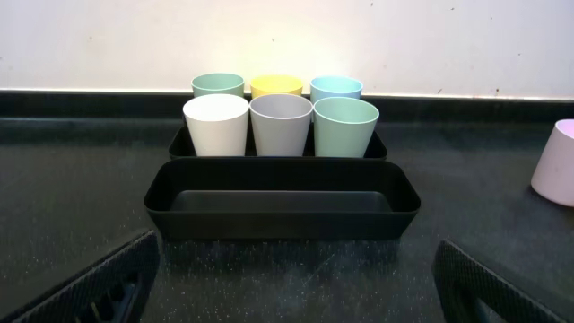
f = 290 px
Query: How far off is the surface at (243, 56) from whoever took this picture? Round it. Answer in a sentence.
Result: The range from the camera to the surface at (243, 56) is 21 inches.
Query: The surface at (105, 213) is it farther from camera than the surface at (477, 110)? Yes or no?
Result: no
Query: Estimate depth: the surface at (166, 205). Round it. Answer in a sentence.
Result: Seen from the camera, the surface at (166, 205) lies at a depth of 13 inches.
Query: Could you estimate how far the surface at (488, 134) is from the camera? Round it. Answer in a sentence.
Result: The z-distance from the camera to the surface at (488, 134) is 21 inches.
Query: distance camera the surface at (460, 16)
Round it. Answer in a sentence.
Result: In this image, the depth of the surface at (460, 16) is roughly 20 inches.
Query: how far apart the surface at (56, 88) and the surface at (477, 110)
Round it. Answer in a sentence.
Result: The surface at (477, 110) lies at a distance from the surface at (56, 88) of about 32 inches.
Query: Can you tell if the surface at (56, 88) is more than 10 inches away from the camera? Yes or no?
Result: yes
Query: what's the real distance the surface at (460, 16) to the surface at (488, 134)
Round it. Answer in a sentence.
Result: The surface at (460, 16) and the surface at (488, 134) are 9 inches apart.
